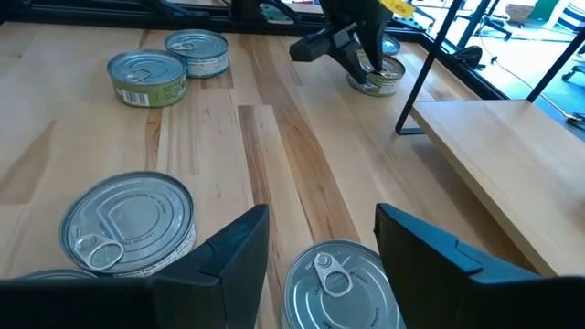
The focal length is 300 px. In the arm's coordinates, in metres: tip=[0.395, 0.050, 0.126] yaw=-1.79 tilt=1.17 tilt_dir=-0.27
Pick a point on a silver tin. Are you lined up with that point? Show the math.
Silver tin: at (354, 304)
Spot straight below the gripper: (292, 319)
Gap right in the picture ≈ 0.041 m
Gap up in the picture ≈ 0.011 m
Picture right, in the arm's axes = (cos(yaw), sin(yaw)) = (cos(-1.79), sin(-1.79)) = (-0.217, -0.976)
Picture up, in the arm's axes = (-sin(yaw), cos(yaw)) = (0.976, -0.217)
Move = gap right · picture right + gap up · picture up = 0.041 · (-0.217, -0.976) + 0.011 · (0.976, -0.217) = (0.002, -0.042) m
New position = tip + move = (0.395, 0.050) + (0.002, -0.042) = (0.397, 0.008) m
Length of the move = √(0.002² + (-0.042)²) = 0.042 m
Lined up (within 0.02 m)? 0.042 ≥ 0.02, so no
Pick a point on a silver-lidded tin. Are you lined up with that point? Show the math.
Silver-lidded tin: at (126, 231)
Spot straight below the gripper: (292, 319)
Gap right in the picture ≈ -0.119 m
Gap up in the picture ≈ 0.049 m
Picture right, in the arm's axes = (cos(yaw), sin(yaw)) = (cos(-1.79), sin(-1.79)) = (-0.217, -0.976)
Picture up, in the arm's axes = (-sin(yaw), cos(yaw)) = (0.976, -0.217)
Move = gap right · picture right + gap up · picture up = -0.119 · (-0.217, -0.976) + 0.049 · (0.976, -0.217) = (0.074, 0.106) m
New position = tip + move = (0.395, 0.050) + (0.074, 0.106) = (0.469, 0.156) m
Length of the move = √(0.074² + 0.106²) = 0.129 m
Lined up (within 0.02 m)? 0.129 ≥ 0.02, so no
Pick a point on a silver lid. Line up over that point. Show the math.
Silver lid: at (144, 67)
Spot straight below the gripper: (292, 319)
Gap right in the picture ≈ -0.185 m
Gap up in the picture ≈ 0.267 m
Picture right, in the arm's axes = (cos(yaw), sin(yaw)) = (cos(-1.79), sin(-1.79)) = (-0.217, -0.976)
Picture up, in the arm's axes = (-sin(yaw), cos(yaw)) = (0.976, -0.217)
Move = gap right · picture right + gap up · picture up = -0.185 · (-0.217, -0.976) + 0.267 · (0.976, -0.217) = (0.301, 0.123) m
New position = tip + move = (0.395, 0.050) + (0.301, 0.123) = (0.696, 0.173) m
Length of the move = √(0.301² + 0.123²) = 0.325 m
Lined up to begin with (within 0.02 m)? 0.325 ≥ 0.02, so no
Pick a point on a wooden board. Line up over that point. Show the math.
Wooden board: at (515, 154)
Spot straight below the gripper: (292, 319)
Gap right in the picture ≈ 0.237 m
Gap up in the picture ≈ 0.174 m
Picture right, in the arm's axes = (cos(yaw), sin(yaw)) = (cos(-1.79), sin(-1.79)) = (-0.217, -0.976)
Picture up, in the arm's axes = (-sin(yaw), cos(yaw)) = (0.976, -0.217)
Move = gap right · picture right + gap up · picture up = 0.237 · (-0.217, -0.976) + 0.174 · (0.976, -0.217) = (0.118, -0.269) m
New position = tip + move = (0.395, 0.050) + (0.118, -0.269) = (0.513, -0.219) m
Length of the move = √(0.118² + (-0.269)²) = 0.294 m
Lined up to begin with (within 0.02 m)? 0.294 ≥ 0.02, so no
